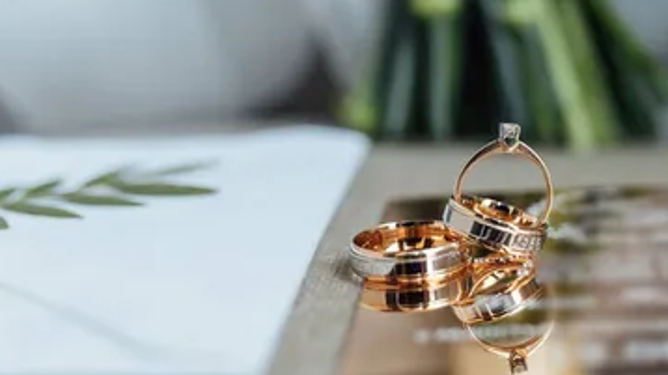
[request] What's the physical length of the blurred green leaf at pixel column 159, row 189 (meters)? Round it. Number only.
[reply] 0.02
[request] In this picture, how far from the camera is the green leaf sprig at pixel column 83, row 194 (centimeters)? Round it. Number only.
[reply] 31
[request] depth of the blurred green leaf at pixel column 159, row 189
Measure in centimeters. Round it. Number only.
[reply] 31
